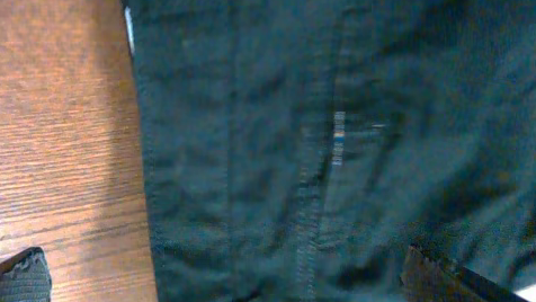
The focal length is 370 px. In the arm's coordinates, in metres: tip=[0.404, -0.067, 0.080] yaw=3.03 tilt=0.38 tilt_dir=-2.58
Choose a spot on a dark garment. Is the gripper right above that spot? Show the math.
Dark garment: pixel (358, 62)
Where the gripper would land: (169, 163)
Gap right in the image ≈ 0.105 m
Gap up in the image ≈ 0.051 m
Image right, in the arm's axes = (cos(yaw), sin(yaw)) = (cos(3.03), sin(3.03)) = (-0.994, 0.111)
Image up, in the arm's axes = (-sin(yaw), cos(yaw)) = (-0.111, -0.994)
Move = gap right · image right + gap up · image up = 0.105 · (-0.994, 0.111) + 0.051 · (-0.111, -0.994) = (-0.110, -0.039) m
Goal = tip + move = (0.404, -0.067) + (-0.110, -0.039) = (0.294, -0.106) m
Length of the move = √((-0.110)² + (-0.039)²) = 0.117 m
Lined up (within 0.02 m)? 0.117 ≥ 0.02, so no
